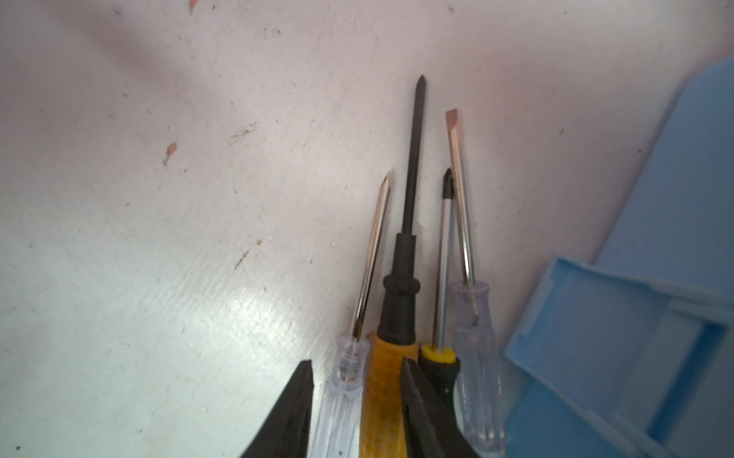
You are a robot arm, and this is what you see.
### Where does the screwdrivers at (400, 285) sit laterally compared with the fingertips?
2.1 centimeters right

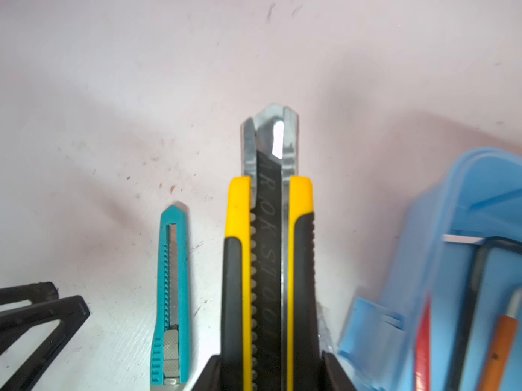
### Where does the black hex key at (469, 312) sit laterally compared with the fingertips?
16.5 centimeters right

